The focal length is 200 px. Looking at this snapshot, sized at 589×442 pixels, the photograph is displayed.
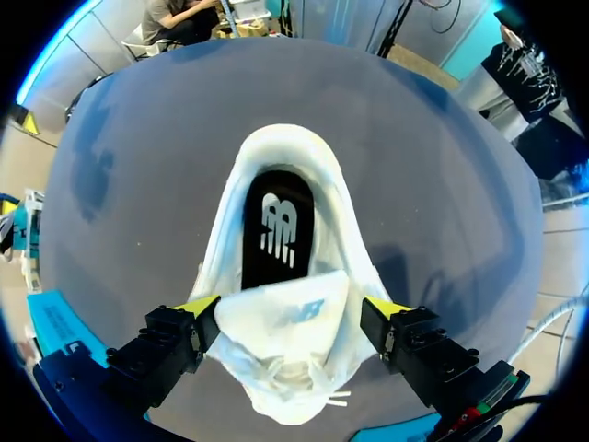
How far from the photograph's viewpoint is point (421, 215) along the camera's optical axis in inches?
7.93

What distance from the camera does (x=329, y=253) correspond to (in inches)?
4.63

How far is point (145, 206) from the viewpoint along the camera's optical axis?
0.668ft

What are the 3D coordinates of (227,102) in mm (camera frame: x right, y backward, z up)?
(-88, -215, 166)

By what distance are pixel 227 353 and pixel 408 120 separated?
0.328 meters

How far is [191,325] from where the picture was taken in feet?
0.220

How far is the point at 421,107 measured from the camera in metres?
0.216

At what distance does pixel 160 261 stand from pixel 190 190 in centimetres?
9.7

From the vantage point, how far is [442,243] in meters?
0.198

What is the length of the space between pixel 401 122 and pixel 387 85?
0.247 feet

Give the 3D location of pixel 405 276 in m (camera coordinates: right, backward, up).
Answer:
(0.131, -0.195, -0.060)

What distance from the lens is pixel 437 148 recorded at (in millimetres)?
210

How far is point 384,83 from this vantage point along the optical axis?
218mm

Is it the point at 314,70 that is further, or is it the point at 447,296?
the point at 314,70

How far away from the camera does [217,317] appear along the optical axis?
0.090 meters

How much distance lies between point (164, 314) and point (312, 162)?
10.6 cm

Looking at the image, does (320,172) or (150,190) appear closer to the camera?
(320,172)

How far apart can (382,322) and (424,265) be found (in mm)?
171

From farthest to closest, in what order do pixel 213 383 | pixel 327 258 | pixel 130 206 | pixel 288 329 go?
pixel 130 206 → pixel 213 383 → pixel 327 258 → pixel 288 329

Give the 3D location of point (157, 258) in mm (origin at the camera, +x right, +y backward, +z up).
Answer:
(-169, -198, -41)

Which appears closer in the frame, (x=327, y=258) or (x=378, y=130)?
(x=327, y=258)

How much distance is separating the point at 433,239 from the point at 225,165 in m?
0.270

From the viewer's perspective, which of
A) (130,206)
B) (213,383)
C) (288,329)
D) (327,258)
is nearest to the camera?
(288,329)
